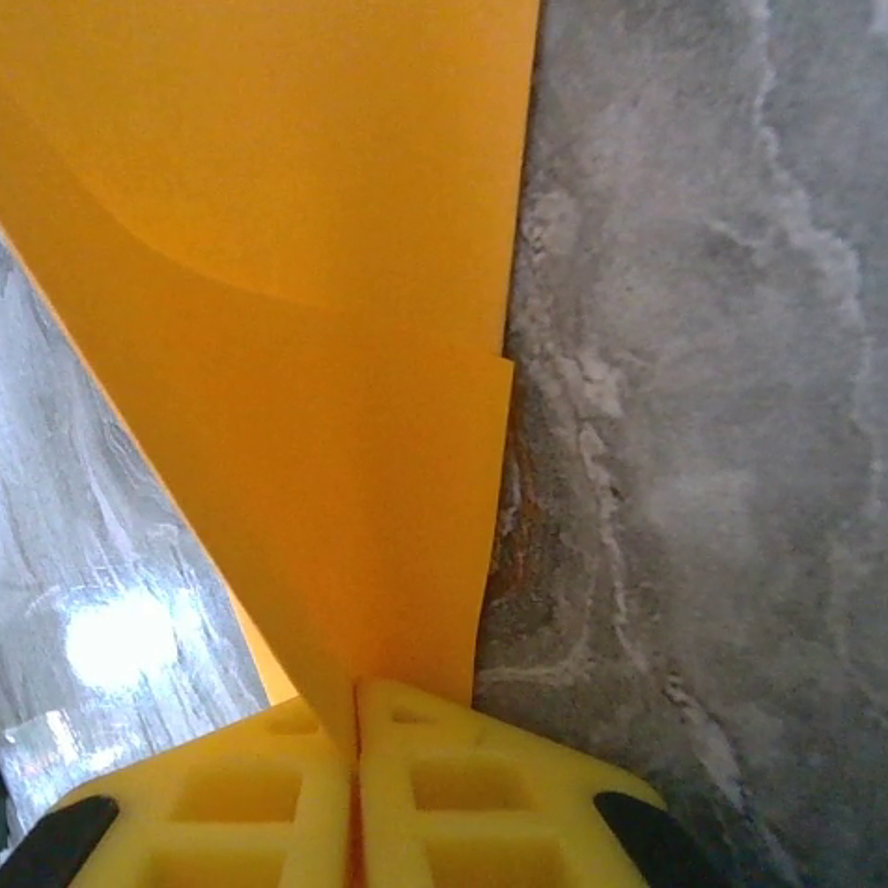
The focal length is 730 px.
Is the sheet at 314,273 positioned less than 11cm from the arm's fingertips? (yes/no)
yes
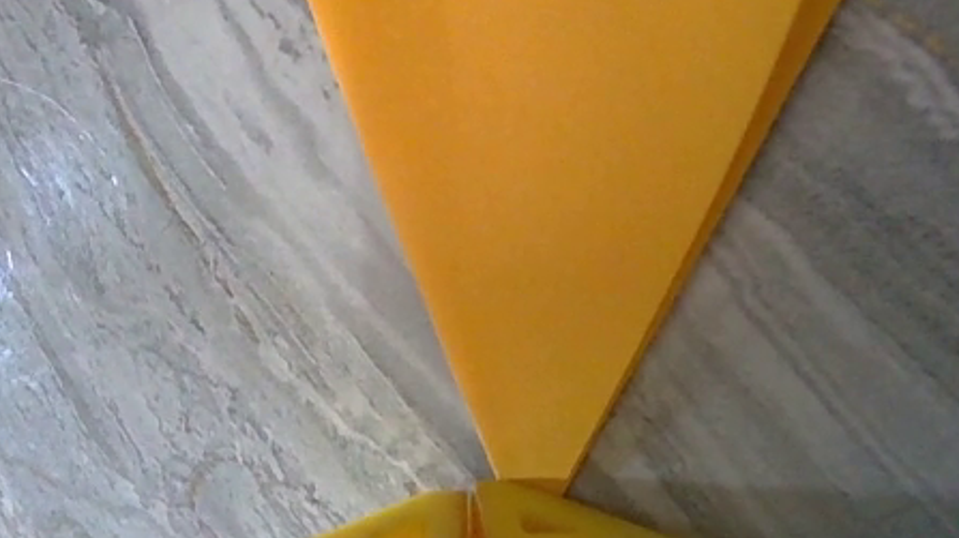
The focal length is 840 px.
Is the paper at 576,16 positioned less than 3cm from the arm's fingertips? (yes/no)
no
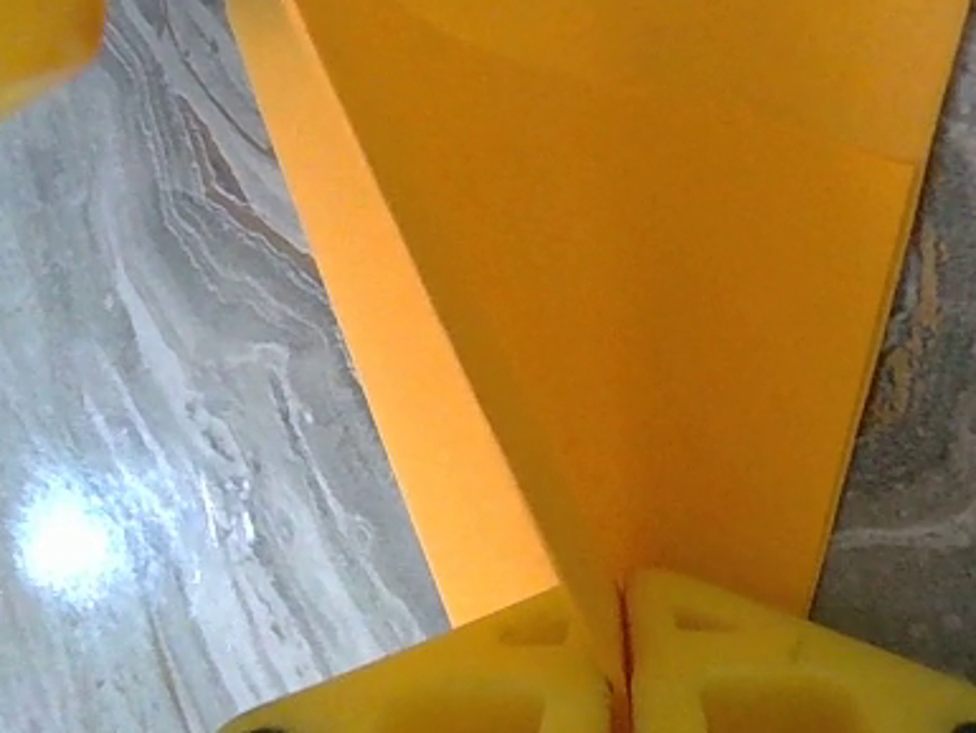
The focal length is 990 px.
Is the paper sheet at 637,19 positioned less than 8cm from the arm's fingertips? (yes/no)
yes
